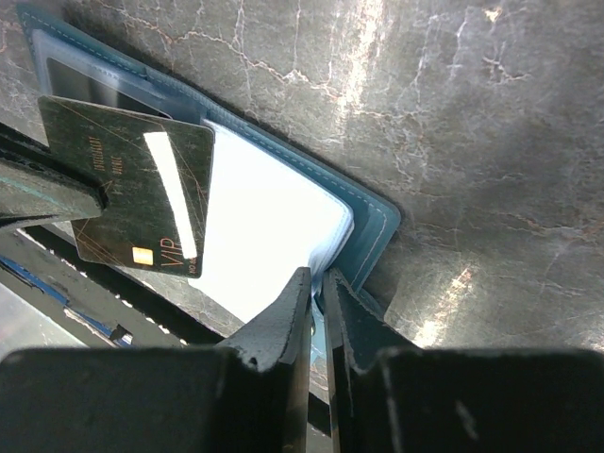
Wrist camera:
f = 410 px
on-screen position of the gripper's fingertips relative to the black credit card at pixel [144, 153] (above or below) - Below
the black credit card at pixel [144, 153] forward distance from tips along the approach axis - 35 mm
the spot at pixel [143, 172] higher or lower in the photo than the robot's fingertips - Higher
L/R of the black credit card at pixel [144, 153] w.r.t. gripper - Left
